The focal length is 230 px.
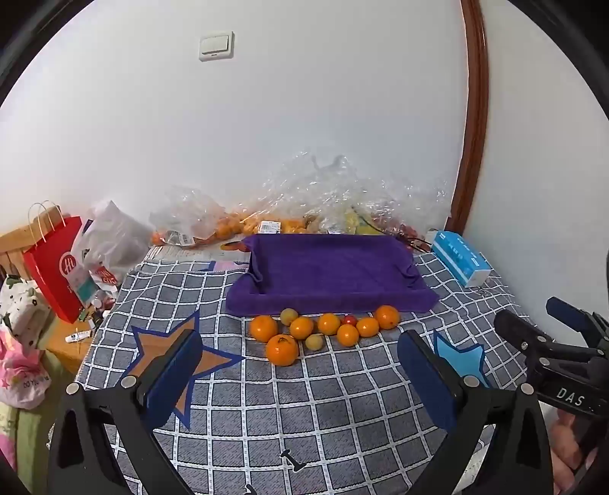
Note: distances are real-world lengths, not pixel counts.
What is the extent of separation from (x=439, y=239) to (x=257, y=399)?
53.9 cm

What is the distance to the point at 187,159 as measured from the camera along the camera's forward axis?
1.735 ft

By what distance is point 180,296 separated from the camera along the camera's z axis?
1.285 feet

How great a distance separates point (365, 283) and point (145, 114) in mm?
699

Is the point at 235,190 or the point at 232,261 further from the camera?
the point at 235,190

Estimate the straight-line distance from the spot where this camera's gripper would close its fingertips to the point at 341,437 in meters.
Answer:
0.189

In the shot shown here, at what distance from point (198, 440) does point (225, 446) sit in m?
0.034

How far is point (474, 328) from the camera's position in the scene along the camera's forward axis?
339mm

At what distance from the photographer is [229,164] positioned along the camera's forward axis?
1.833 feet

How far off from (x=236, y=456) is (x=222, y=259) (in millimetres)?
395

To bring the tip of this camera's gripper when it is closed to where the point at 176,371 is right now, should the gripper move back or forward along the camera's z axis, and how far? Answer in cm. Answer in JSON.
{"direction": "back", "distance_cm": 5.3}

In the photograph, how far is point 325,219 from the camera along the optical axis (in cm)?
57.7

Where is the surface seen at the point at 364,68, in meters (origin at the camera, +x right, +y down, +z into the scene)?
(0.172, -0.522, 0.441)

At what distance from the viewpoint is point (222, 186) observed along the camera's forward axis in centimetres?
58.9

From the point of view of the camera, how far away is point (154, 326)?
0.324 metres

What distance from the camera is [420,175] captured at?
63.7 cm

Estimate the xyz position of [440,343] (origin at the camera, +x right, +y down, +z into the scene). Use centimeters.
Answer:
(23.7, 13.2, 32.8)

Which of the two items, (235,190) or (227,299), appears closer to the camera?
(227,299)

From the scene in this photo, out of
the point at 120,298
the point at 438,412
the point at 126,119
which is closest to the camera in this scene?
the point at 438,412

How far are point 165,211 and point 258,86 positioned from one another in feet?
1.240

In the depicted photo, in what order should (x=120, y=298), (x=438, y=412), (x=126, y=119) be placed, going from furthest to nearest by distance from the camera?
(x=126, y=119)
(x=120, y=298)
(x=438, y=412)

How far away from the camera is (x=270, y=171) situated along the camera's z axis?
1.921ft

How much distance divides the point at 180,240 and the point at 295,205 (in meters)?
0.296

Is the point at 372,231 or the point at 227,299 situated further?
the point at 372,231

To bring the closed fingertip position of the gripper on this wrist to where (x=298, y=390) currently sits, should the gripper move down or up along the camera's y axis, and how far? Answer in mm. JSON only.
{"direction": "down", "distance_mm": 122}

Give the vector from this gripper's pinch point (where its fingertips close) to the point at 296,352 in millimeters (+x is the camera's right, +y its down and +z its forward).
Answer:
(-5, 80, 161)

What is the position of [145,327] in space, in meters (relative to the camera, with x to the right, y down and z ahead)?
(-0.258, 0.105, 0.319)
